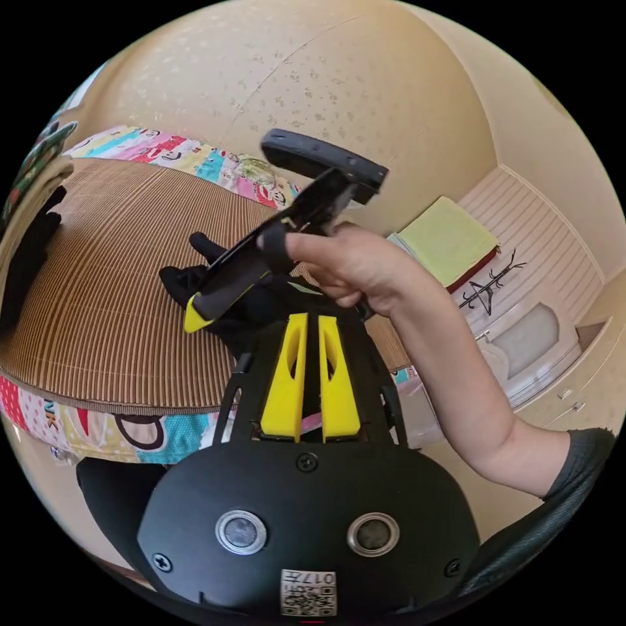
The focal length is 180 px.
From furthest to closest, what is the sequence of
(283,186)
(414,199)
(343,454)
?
1. (414,199)
2. (283,186)
3. (343,454)

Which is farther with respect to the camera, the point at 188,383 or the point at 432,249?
the point at 432,249

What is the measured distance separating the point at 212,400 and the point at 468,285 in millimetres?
2517

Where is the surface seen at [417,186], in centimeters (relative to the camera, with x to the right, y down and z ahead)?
(113.6, -149.2, 156.1)

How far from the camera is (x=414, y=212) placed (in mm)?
1886

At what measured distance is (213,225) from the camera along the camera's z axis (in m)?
0.461

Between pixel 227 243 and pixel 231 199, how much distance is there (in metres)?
0.324

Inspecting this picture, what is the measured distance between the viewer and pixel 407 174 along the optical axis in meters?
1.422

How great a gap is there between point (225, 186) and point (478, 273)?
101.26 inches

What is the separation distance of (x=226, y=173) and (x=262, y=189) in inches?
9.30

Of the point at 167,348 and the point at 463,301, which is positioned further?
the point at 463,301

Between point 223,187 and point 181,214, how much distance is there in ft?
1.266

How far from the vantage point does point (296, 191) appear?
1242mm

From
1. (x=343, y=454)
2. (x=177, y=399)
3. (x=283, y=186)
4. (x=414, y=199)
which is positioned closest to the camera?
(x=343, y=454)

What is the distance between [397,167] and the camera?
1351mm

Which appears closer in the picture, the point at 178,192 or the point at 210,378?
the point at 210,378

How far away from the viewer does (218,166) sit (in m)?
0.718

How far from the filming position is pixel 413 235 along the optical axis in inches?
78.13

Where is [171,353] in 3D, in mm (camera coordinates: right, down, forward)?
(-228, 52, 232)

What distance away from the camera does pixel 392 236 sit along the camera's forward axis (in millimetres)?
2121

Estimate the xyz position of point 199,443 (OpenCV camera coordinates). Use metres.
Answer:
(-0.167, 0.177, 0.195)

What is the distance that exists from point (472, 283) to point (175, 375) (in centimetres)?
255.7

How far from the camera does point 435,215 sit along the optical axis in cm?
177.9
